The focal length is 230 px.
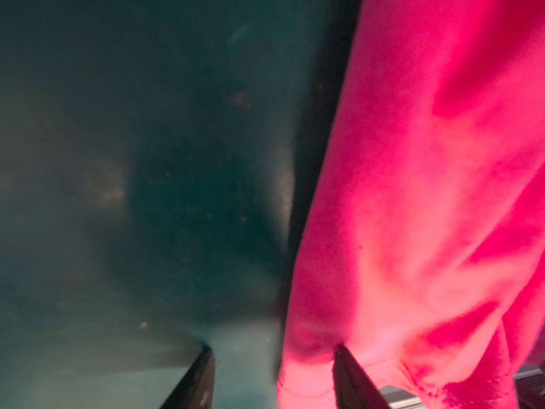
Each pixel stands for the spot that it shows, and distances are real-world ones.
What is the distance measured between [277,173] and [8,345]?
96 mm

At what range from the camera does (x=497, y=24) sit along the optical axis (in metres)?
0.05

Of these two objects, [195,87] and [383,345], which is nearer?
[195,87]

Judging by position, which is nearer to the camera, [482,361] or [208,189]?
[208,189]

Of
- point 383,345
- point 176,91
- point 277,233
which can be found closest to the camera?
point 176,91

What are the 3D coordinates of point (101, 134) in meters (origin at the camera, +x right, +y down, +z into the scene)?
(-0.036, -0.014, 0.050)

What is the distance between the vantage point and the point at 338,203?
65mm

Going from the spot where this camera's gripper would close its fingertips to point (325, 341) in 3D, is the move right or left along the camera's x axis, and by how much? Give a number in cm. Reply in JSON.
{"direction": "right", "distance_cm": 2.1}

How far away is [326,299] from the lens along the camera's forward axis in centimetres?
8.0

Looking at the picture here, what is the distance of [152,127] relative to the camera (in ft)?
0.17

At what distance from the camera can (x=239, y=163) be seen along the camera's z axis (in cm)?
5.9

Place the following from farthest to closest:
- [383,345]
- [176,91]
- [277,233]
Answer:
[383,345] > [277,233] > [176,91]

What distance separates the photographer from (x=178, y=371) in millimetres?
96

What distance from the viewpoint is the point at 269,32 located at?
4.8cm

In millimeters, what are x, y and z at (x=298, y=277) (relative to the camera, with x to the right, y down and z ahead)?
(9, 24, 79)

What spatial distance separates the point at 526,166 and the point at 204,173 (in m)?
0.09

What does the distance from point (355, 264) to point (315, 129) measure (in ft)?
0.14

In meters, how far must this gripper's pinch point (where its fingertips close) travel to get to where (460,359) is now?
0.09

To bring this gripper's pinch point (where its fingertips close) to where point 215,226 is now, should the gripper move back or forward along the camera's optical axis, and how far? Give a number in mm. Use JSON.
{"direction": "back", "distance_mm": 25}

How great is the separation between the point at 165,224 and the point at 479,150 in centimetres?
8.7

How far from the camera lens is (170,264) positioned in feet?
0.23

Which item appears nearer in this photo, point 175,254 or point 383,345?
point 175,254

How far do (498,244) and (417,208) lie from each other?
0.139 ft

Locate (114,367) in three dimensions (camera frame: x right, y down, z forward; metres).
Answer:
(-0.060, 0.058, 0.085)

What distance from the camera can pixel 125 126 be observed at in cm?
5.0

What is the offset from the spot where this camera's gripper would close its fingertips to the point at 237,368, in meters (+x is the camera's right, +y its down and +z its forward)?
(-0.017, 0.017, 0.013)
